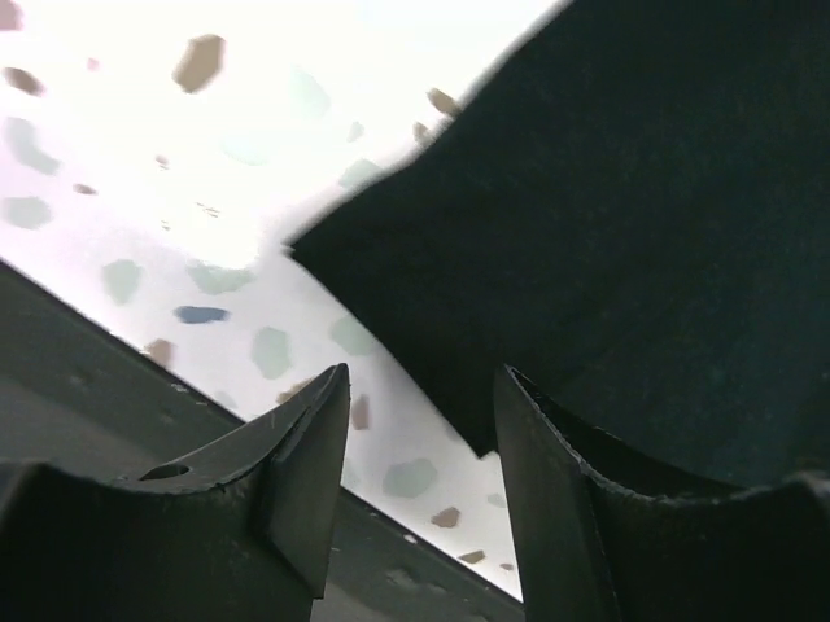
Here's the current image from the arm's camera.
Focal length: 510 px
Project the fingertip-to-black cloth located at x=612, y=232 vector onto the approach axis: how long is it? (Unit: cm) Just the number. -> 5.5
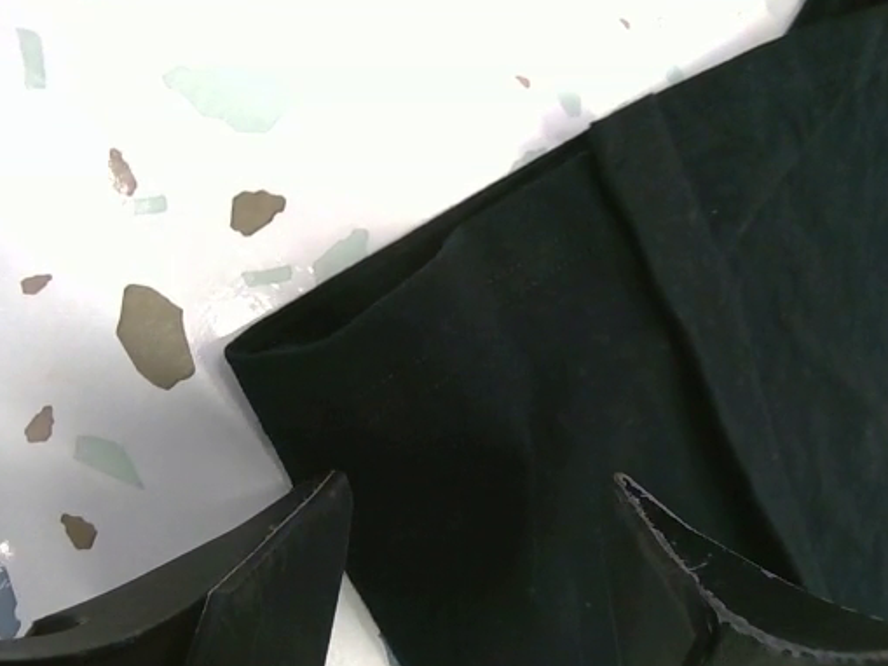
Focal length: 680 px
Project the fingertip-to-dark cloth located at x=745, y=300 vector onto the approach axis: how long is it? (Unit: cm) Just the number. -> 8.9
